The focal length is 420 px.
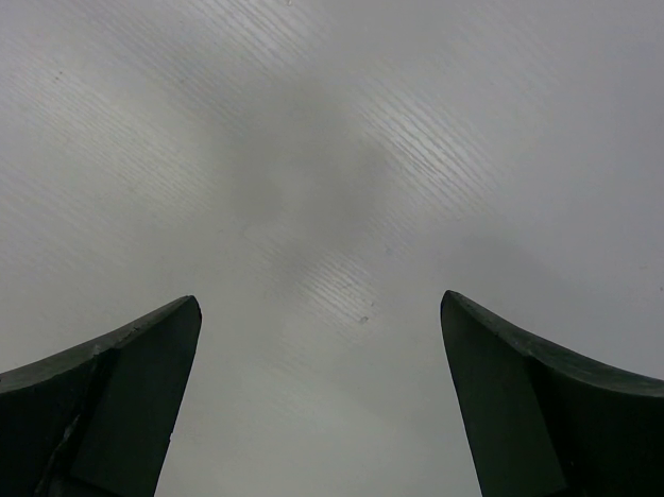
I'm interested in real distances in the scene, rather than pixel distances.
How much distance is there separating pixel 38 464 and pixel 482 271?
0.22m

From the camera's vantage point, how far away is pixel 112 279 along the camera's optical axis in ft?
0.81

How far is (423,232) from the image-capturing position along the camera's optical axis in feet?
0.78

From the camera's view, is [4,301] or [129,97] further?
[4,301]

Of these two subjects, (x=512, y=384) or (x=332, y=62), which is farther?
(x=332, y=62)

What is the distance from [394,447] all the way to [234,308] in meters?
0.15

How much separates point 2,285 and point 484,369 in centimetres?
27.5

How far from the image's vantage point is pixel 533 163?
225 millimetres

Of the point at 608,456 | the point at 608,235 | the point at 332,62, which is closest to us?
the point at 608,456

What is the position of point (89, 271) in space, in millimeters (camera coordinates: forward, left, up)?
(245, 142, -13)

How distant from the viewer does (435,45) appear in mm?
207

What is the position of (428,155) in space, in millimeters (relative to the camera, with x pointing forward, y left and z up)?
(224, -52, 50)

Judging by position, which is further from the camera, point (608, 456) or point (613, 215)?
point (613, 215)

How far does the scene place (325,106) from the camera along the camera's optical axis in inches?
8.53

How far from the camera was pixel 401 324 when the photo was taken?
0.837ft

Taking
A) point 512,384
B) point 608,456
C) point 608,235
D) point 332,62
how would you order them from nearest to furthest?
point 608,456 < point 512,384 < point 332,62 < point 608,235

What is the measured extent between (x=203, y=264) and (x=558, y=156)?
0.21 m

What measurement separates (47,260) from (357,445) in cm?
22.7

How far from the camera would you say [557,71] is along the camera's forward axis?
210mm

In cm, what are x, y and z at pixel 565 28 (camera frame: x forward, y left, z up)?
(20.4, -11.5, 10.8)

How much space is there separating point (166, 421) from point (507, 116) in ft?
0.68

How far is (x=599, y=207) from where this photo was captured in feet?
0.76

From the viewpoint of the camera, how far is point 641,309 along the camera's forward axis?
251 millimetres
